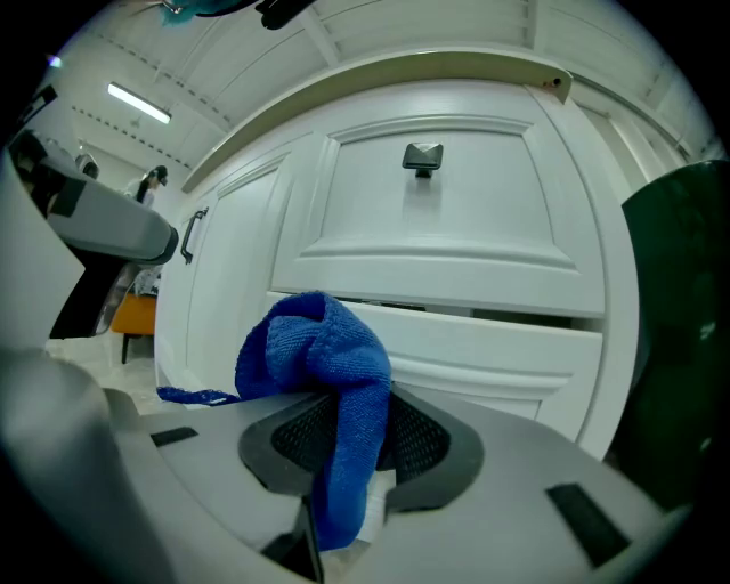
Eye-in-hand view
Estimate the camera's range to the cloth located at (325, 366). Answer in centimetres. Number only.
8.0

What's the depth to the surface at (432, 358)? Answer in centimetres. Number only.
10.3

So which is further, the surface at (325, 428) or the surface at (228, 329)?
surface at (228, 329)

Say whether the surface at (361, 445) sits closer to the lens than the surface at (386, 252) does.
Yes

Which of the two, the surface at (288, 258) or the surface at (361, 281), is further from the camera?
surface at (288, 258)

